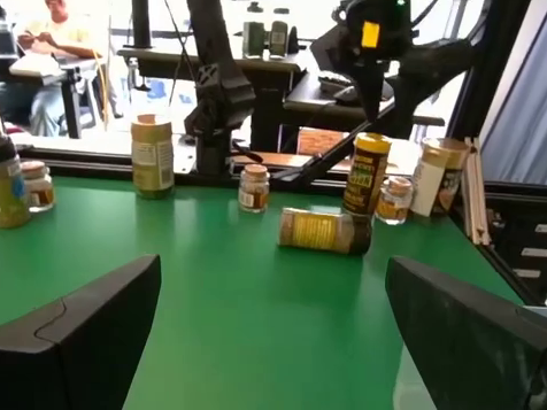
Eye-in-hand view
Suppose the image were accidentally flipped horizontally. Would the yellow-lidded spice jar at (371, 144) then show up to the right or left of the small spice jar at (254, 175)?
left

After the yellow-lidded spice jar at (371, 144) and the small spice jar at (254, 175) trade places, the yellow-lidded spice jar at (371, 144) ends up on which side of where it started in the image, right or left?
left

